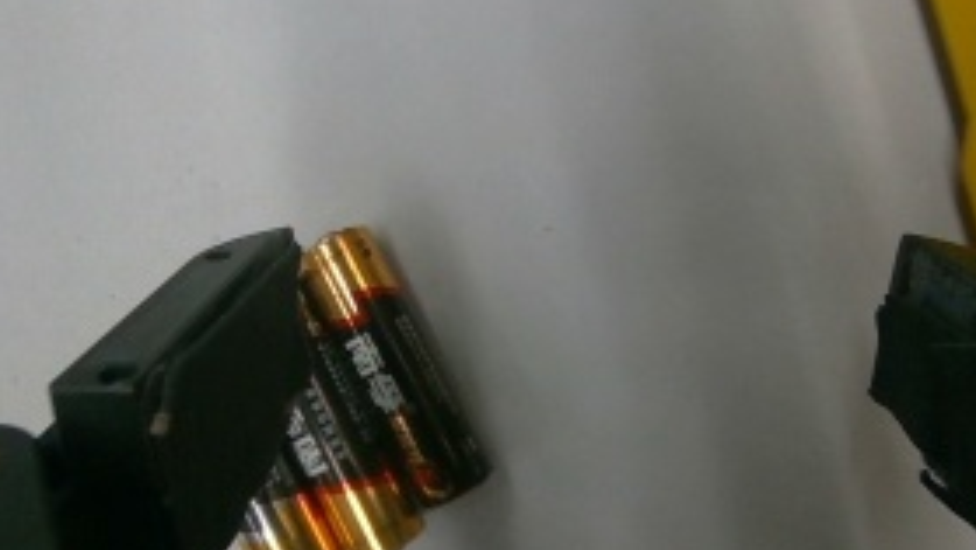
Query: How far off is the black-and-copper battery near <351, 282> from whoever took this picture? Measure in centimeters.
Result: 13.0 cm
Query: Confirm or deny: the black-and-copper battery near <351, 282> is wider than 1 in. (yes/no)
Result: no
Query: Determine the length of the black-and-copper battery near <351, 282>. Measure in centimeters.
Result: 4.9 cm
